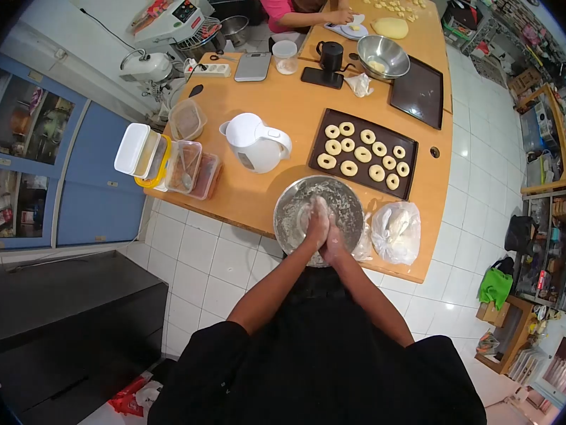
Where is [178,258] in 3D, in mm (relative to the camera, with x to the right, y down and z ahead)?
(-820, 351, 1541)

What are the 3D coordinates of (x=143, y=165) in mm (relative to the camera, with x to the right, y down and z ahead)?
(-419, -145, 546)

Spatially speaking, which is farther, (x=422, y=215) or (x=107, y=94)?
(x=107, y=94)

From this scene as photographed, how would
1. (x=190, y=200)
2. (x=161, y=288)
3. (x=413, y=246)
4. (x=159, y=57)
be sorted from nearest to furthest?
(x=413, y=246), (x=190, y=200), (x=159, y=57), (x=161, y=288)

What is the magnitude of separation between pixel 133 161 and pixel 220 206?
358 mm

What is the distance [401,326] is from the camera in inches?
13.91

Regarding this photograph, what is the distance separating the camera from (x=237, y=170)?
2.499ft

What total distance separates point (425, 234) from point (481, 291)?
4.592 ft

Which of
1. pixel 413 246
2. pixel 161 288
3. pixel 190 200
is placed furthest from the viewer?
pixel 161 288

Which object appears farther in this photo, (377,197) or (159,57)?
(159,57)

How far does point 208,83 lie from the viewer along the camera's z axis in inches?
31.21

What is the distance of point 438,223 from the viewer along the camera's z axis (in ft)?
2.198

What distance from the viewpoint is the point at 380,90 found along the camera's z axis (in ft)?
2.304

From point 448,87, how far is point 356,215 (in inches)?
31.93

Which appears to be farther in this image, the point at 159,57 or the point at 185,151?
the point at 159,57

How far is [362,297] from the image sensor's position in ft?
1.401

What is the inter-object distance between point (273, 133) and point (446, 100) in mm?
814

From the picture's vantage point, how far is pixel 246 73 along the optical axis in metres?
0.743

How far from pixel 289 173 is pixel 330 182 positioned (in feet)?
0.502

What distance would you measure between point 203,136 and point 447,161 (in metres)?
0.990

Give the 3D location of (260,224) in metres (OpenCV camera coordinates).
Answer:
(-0.077, 0.041, 0.747)

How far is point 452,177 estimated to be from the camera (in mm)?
1320

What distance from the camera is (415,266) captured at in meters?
0.664
